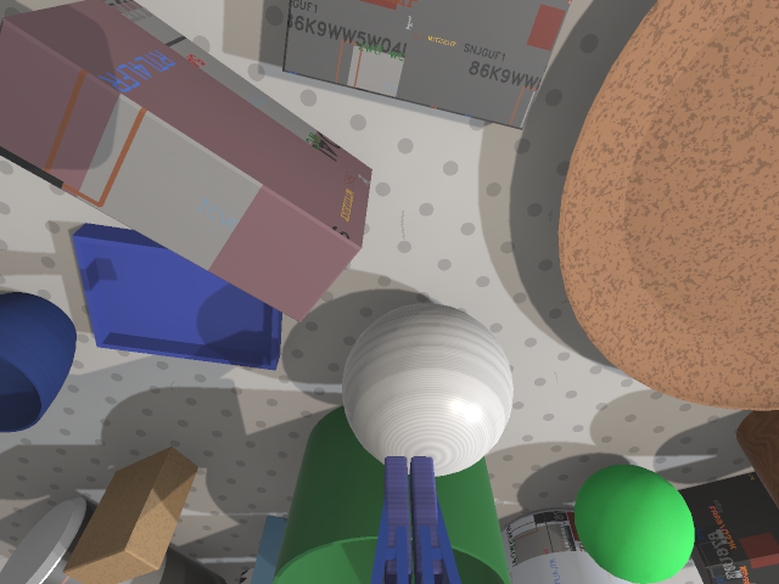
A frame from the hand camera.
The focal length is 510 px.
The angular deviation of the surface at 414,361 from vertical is 27°.
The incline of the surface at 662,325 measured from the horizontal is 20°.
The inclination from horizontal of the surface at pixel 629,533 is 51°.
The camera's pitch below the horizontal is 55°.
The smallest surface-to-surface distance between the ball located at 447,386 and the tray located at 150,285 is 3.5 cm.
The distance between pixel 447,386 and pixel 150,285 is 13.6 cm.
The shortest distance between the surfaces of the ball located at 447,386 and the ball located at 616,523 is 8.9 cm.
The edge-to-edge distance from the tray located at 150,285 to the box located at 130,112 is 1.8 cm.
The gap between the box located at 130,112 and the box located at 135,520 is 16.5 cm.
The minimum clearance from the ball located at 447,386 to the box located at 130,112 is 3.3 cm.
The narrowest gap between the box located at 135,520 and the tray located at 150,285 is 7.8 cm.
